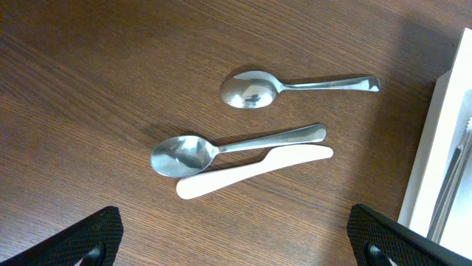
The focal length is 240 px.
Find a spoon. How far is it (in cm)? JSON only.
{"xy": [249, 91], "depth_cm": 26.5}
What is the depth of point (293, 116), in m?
0.271
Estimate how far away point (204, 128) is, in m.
0.260
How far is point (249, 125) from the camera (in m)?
0.265
